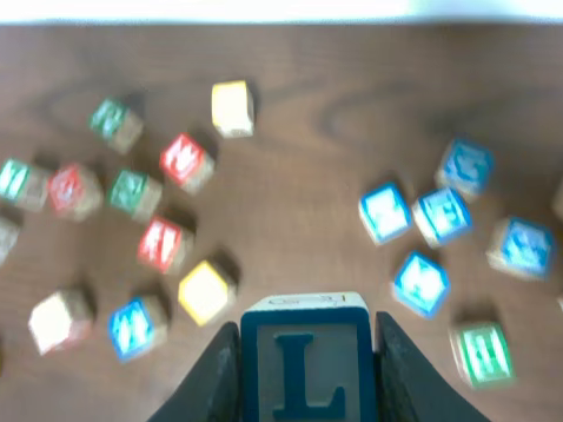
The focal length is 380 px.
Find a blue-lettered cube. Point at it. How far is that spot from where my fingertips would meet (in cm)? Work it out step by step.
Where the fingertips would meet: at (295, 350), depth ≈ 9.5 cm
Blue-lettered cube: at (383, 208), depth ≈ 29.4 cm
Forward = object depth - fingertip depth = 29.4 - 9.5 = 19.9 cm
Right of the fingertips ≈ 6.7 cm
Down from the fingertips ≈ -3.6 cm
Total distance = √(forward² + right² + down²) = √(19.9² + 6.7² + (-3.6)²) = 21.3 cm
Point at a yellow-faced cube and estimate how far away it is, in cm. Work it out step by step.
Position in the image: (207, 287)
Edge pixels: (187, 310), (224, 274)
Apparent size = √((224 - 187)² + (310 - 274)²) = 52 px
Actual size ≈ 3.9 cm
Depth = focal length × actual size / apparent size = 380 × 3.9 / 52 = 28.5 cm
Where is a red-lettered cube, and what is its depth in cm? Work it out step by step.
Position in the image: (165, 246)
Edge pixels: (144, 236), (185, 256)
Apparent size = √((185 - 144)² + (256 - 236)²) = 46 px
Actual size ≈ 3.7 cm
Depth = focal length × actual size / apparent size = 380 × 3.7 / 46 = 30.6 cm
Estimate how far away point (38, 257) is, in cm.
35.4
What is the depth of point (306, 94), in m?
0.353
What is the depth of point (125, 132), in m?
0.349
